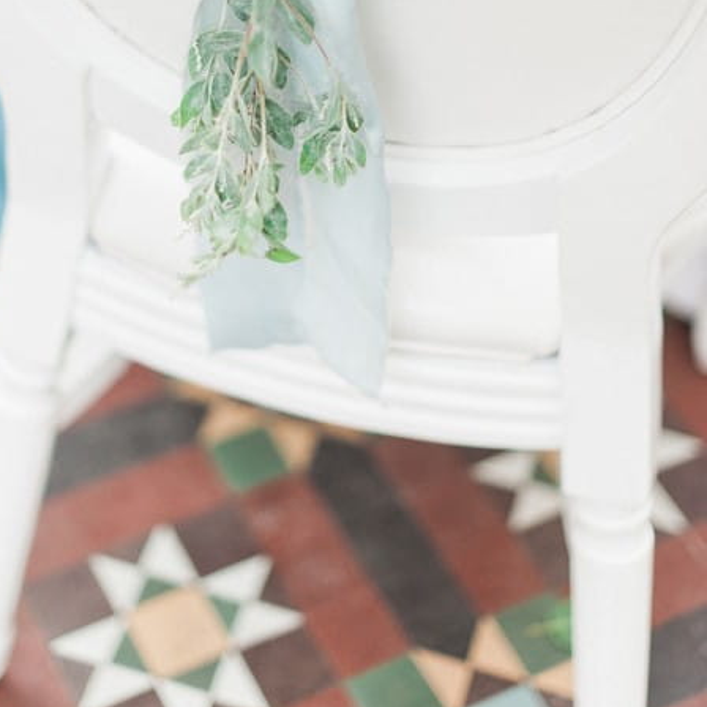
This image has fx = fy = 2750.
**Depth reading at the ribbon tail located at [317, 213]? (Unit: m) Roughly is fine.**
about 1.9 meters

